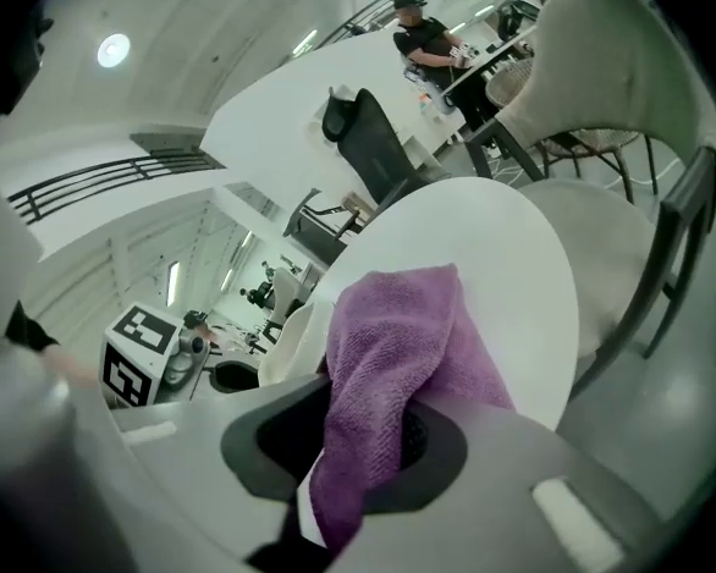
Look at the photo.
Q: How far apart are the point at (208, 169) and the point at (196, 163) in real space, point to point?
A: 1.0 ft.
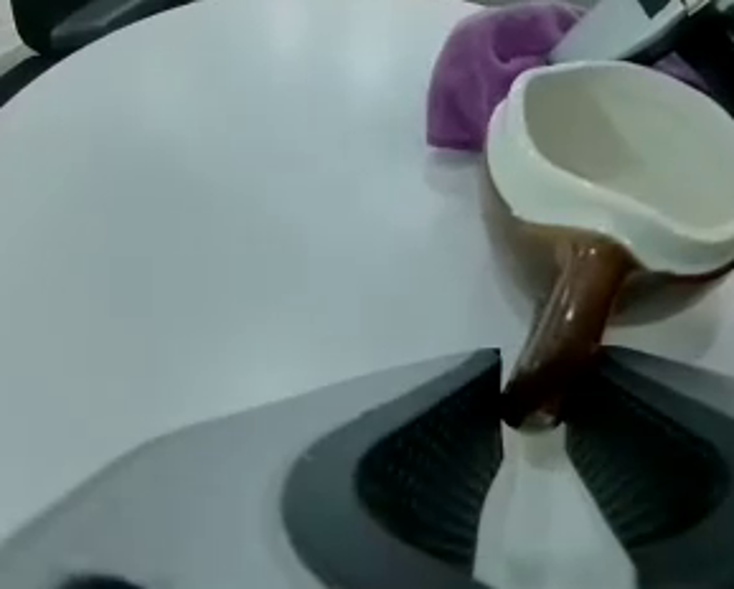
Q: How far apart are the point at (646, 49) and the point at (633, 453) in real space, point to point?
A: 0.4 ft.
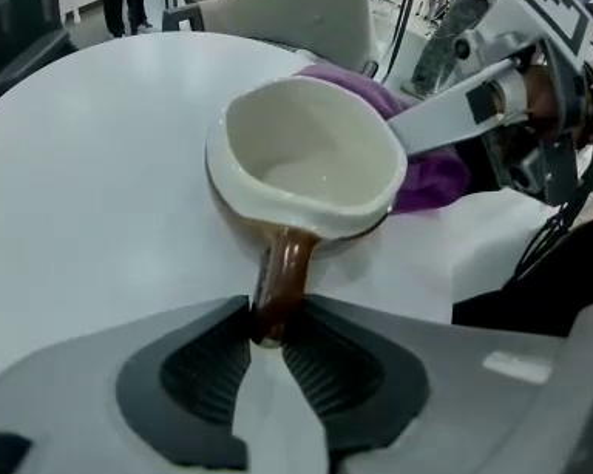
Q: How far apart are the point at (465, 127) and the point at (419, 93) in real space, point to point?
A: 8.0 ft.
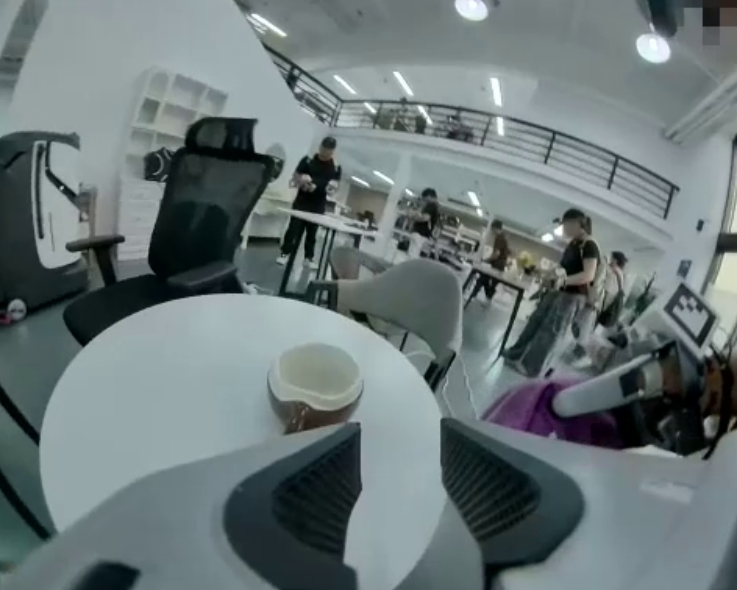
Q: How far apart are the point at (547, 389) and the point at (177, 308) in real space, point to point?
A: 1.8 ft.
